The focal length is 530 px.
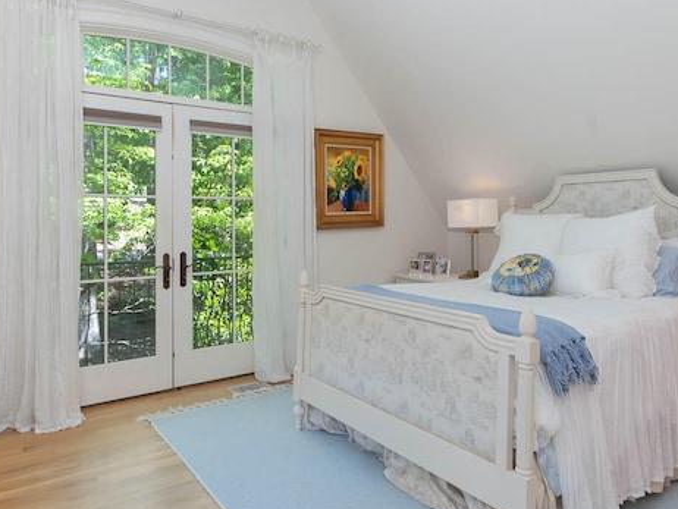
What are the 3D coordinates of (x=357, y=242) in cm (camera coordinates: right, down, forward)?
(16, -11, 460)

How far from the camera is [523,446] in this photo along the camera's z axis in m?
1.82

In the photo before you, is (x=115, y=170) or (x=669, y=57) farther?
(x=115, y=170)

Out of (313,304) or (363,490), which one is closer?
(363,490)

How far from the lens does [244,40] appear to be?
3918 mm

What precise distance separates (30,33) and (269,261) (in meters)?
2.07

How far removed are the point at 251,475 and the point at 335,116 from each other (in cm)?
289

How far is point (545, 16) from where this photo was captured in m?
2.92

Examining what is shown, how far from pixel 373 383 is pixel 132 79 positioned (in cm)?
260

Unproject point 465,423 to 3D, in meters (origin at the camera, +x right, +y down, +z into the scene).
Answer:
(0.49, 0.65, 2.05)

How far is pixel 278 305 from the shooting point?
4.04m

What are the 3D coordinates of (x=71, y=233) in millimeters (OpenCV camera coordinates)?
(-1602, -130, 3217)

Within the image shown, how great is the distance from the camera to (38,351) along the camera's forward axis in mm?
3179

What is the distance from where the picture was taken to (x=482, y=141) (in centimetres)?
405

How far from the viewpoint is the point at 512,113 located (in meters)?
3.65

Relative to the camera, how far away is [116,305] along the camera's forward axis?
3622 millimetres

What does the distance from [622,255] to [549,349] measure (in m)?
1.42

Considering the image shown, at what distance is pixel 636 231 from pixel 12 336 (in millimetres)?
3686

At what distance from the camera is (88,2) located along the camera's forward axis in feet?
10.9

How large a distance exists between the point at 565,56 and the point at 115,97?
2876 millimetres

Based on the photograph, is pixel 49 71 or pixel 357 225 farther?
pixel 357 225

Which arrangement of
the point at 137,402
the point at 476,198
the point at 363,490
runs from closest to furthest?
the point at 363,490 < the point at 137,402 < the point at 476,198

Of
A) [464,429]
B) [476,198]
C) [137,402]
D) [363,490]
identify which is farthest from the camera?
[476,198]
